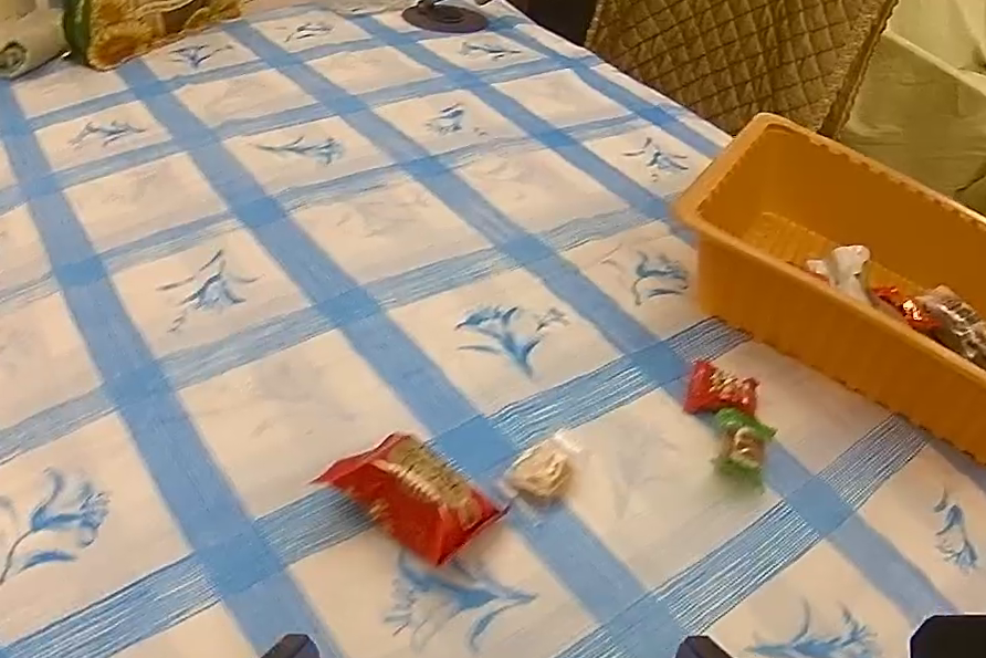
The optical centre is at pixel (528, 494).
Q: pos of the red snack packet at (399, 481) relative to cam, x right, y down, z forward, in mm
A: (-37, 12, 310)
